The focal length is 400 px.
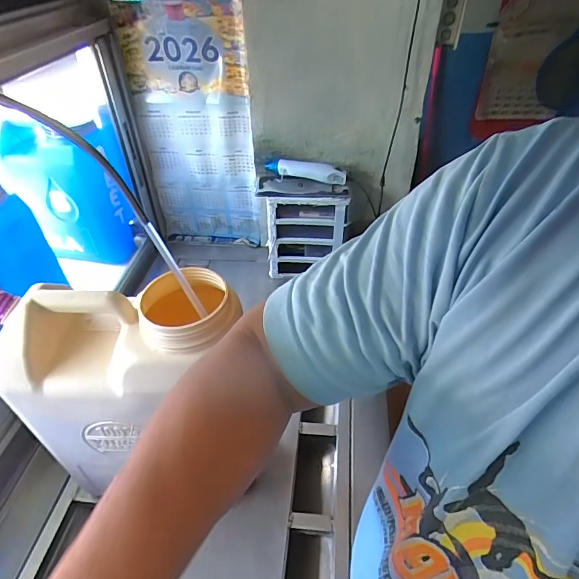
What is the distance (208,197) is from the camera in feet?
4.240

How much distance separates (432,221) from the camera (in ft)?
0.755

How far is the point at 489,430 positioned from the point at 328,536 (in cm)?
62.2

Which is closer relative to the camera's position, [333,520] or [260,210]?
[333,520]

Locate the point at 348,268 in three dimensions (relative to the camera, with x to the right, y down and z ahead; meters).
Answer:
(0.039, -0.014, 0.269)

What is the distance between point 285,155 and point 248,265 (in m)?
0.350

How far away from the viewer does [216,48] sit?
3.354ft

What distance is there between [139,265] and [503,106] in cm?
206.1

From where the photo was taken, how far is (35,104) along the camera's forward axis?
1129 millimetres

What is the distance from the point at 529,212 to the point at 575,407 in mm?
92

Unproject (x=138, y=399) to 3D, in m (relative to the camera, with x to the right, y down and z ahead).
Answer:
(-0.184, 0.134, 0.494)

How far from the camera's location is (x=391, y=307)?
0.246 m

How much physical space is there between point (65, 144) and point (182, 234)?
43.9cm

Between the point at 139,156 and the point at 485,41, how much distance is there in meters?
1.725

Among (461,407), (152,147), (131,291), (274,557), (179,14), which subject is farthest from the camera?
(131,291)

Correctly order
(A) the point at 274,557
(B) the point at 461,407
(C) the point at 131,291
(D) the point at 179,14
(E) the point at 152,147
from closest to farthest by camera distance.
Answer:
(B) the point at 461,407
(A) the point at 274,557
(D) the point at 179,14
(E) the point at 152,147
(C) the point at 131,291

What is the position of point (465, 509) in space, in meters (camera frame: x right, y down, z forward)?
(0.103, 0.128, 0.235)

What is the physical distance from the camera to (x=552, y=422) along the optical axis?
0.624 feet

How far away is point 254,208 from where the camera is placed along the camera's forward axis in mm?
1302

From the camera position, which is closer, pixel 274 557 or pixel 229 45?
pixel 274 557

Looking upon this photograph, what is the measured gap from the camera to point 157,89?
3.638 ft

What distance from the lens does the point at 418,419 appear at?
262 millimetres

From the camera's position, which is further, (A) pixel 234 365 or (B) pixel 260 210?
(B) pixel 260 210
